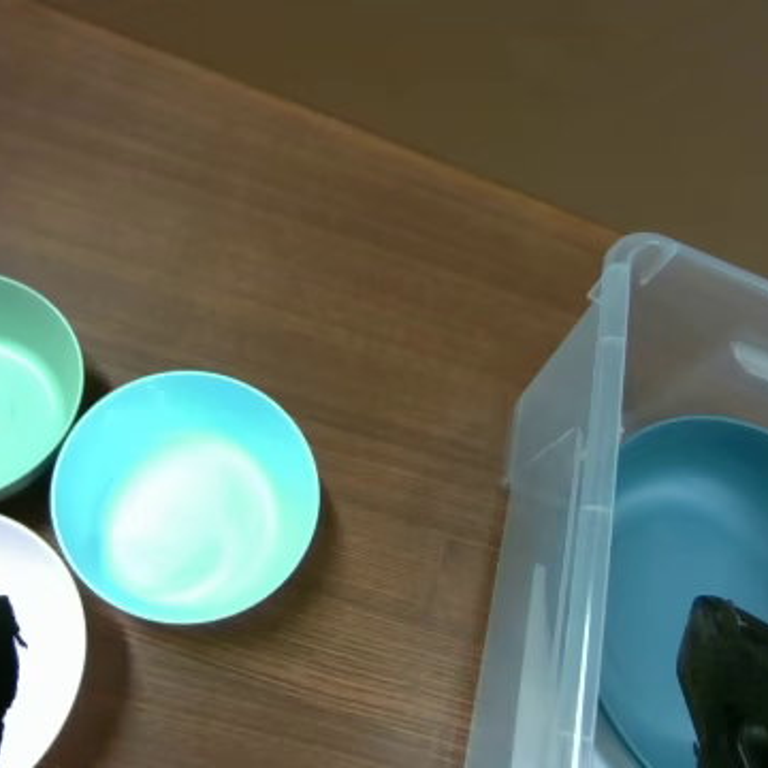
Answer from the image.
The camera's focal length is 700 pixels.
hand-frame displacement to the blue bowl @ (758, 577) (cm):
23 to the right / 20 down / 24 forward
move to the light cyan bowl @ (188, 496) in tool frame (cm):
9 to the left / 14 down / 23 forward
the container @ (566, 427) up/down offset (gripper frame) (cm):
9 down
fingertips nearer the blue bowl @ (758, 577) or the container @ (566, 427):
container
